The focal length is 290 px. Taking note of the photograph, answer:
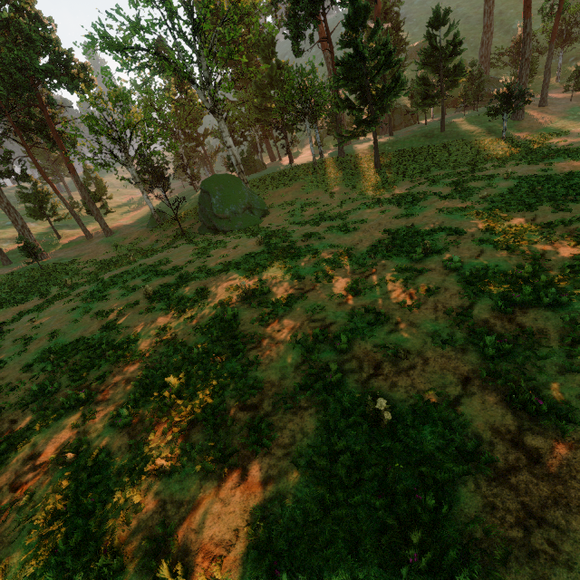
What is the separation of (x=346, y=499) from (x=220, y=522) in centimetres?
249

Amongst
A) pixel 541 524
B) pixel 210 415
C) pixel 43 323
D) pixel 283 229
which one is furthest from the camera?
pixel 283 229

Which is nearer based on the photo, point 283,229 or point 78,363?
point 78,363

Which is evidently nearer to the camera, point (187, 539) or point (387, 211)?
point (187, 539)

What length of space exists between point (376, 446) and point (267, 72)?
45.4 meters

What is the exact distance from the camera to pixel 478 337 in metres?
8.28

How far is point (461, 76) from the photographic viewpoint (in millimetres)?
29812

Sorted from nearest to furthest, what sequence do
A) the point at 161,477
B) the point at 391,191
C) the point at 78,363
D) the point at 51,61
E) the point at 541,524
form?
the point at 541,524, the point at 161,477, the point at 78,363, the point at 391,191, the point at 51,61

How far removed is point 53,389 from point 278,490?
9477mm

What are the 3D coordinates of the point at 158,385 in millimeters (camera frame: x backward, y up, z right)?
(-9516, -3137, -4327)

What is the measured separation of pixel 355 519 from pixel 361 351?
4.50 metres

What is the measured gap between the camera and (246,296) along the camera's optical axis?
1366 cm

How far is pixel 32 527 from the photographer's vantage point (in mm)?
6359

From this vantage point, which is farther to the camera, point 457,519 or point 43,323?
point 43,323

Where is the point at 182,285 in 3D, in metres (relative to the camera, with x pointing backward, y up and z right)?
(-17.06, 0.24, -6.32)

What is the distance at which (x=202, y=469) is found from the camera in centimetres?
668

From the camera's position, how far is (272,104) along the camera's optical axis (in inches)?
1842

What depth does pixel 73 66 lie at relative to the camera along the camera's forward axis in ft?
98.7

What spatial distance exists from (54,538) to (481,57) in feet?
214

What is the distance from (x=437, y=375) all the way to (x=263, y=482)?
4.90 metres

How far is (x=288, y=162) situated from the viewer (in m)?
48.5

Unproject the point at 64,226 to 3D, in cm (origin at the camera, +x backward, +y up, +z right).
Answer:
(-4584, 1010, -3560)

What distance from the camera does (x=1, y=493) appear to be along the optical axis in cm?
730
